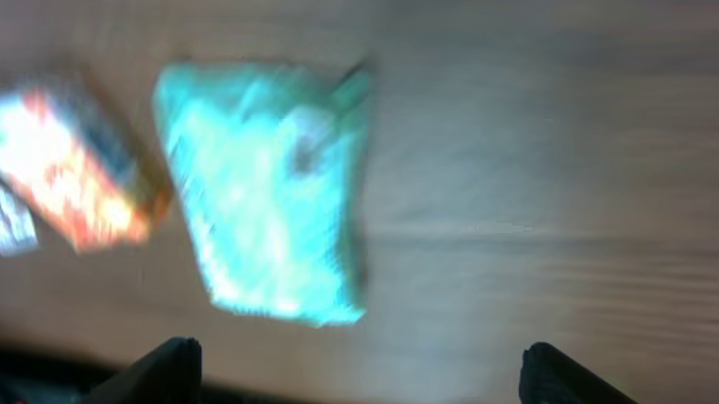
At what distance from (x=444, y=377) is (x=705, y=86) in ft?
0.716

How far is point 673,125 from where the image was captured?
0.167m

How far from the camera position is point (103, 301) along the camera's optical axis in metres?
0.332

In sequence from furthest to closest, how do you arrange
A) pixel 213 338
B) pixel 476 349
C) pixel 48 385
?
pixel 48 385 → pixel 213 338 → pixel 476 349

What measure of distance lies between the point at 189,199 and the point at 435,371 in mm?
183

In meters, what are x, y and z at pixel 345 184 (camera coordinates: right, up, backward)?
(-0.006, 0.008, -0.216)

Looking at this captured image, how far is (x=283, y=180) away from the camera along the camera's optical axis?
0.212 meters

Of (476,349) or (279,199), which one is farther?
(476,349)

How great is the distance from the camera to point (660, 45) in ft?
0.496

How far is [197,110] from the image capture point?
0.673 feet

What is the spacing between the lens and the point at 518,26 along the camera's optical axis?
0.157m

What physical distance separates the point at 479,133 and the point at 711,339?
6.47 inches

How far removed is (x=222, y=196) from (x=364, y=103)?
8.6cm

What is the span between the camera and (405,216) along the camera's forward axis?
0.728 feet

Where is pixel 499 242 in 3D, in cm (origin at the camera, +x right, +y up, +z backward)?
(6.6, -1.9, -22.0)

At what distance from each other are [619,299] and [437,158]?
0.118 metres

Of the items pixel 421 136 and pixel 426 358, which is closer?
pixel 421 136

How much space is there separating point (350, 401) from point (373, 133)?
23.2cm

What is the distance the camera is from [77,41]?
0.652ft

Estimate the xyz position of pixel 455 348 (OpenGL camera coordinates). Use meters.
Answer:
(0.057, -0.087, -0.279)

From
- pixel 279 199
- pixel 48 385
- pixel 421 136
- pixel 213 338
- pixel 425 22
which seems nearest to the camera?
pixel 425 22

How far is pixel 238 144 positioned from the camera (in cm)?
20.7

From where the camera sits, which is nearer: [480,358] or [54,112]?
[54,112]
